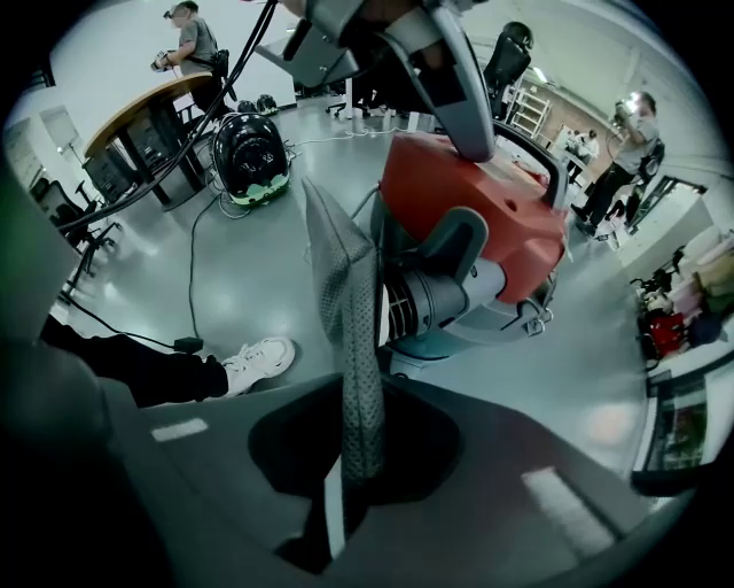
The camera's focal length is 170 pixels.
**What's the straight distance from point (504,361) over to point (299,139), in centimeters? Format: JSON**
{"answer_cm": 192.5}

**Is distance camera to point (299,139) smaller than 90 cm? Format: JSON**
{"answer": false}

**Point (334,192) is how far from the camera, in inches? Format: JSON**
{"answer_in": 30.0}

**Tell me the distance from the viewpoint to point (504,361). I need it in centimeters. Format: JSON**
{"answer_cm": 45.5}

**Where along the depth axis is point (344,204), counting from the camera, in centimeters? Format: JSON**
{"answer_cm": 72.2}

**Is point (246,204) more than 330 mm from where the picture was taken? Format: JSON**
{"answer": true}

